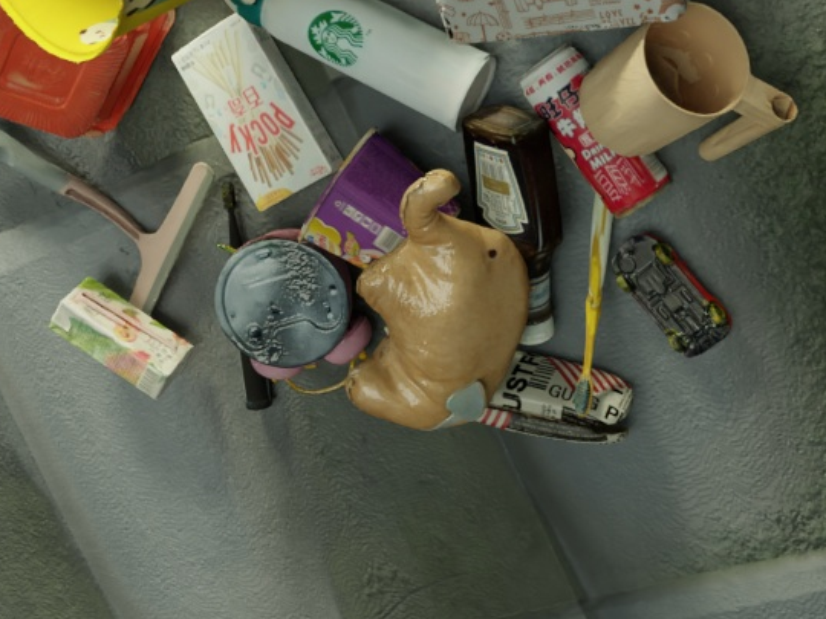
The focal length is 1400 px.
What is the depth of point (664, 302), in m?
1.075
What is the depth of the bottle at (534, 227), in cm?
110.4
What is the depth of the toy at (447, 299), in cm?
106.7
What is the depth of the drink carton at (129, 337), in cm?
128.5
